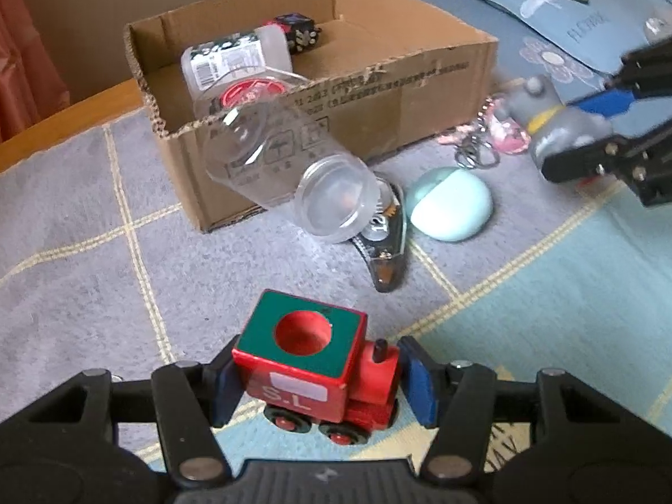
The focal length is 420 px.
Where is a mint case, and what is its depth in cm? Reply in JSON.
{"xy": [452, 205], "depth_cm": 24.6}
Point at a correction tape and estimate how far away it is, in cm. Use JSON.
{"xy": [384, 238], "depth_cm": 24.5}
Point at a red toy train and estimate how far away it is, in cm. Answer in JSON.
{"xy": [317, 371], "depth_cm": 11.4}
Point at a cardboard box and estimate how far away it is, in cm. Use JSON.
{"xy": [308, 91], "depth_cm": 22.4}
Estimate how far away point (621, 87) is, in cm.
19.1
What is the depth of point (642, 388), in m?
0.180
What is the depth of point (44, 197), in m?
0.282
